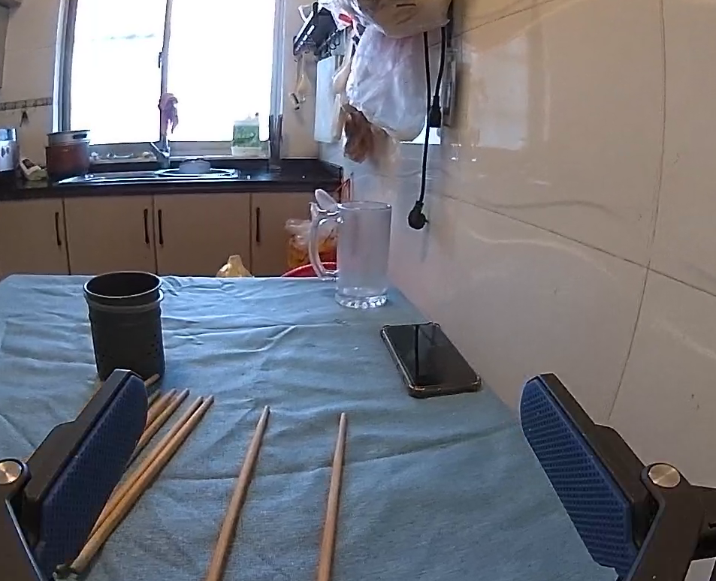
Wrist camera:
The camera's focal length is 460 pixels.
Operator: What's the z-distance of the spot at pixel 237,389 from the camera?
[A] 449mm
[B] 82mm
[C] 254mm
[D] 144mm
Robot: [A] 449mm
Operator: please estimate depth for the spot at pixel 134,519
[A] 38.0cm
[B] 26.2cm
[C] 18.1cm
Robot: [B] 26.2cm
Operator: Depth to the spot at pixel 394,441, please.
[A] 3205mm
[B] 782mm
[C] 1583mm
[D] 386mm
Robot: [D] 386mm
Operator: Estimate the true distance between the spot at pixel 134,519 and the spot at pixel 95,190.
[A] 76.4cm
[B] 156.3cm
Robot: [B] 156.3cm
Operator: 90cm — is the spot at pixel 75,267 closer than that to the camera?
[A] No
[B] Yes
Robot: [A] No
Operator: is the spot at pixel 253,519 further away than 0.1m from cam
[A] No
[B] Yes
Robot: [B] Yes
